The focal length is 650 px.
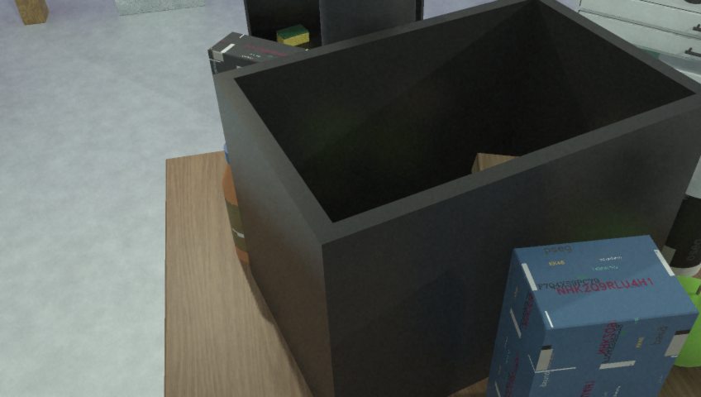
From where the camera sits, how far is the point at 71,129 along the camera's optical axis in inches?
93.89

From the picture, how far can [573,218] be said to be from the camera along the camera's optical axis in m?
0.448

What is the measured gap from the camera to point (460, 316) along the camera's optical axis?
45.8cm

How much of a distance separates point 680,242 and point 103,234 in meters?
1.731

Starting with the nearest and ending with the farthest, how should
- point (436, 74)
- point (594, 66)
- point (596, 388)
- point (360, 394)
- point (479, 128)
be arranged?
point (596, 388)
point (360, 394)
point (594, 66)
point (436, 74)
point (479, 128)

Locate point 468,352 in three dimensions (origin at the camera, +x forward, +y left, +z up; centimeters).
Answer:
(49.5, -9.0, -11.7)

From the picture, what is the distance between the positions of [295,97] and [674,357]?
0.322 meters

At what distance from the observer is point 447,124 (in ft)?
2.005

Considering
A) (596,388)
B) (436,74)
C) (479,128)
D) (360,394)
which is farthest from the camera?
(479,128)

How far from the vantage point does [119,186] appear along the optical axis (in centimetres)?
213.0

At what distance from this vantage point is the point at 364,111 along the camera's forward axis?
556mm

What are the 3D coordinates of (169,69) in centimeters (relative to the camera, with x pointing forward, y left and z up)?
(269.1, 75.1, 53.5)

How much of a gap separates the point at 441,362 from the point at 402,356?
0.151ft

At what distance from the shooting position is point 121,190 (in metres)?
2.114

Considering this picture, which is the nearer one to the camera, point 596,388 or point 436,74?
point 596,388

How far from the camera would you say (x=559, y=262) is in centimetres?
39.7

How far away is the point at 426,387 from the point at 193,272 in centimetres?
26.1

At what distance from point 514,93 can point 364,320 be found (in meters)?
0.319

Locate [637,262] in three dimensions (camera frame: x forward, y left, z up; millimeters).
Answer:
(395, -174, -39)

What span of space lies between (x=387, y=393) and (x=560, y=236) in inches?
6.63

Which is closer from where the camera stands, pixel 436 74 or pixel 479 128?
pixel 436 74

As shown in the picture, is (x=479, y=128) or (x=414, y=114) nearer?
(x=414, y=114)

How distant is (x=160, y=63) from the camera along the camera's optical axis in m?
2.730
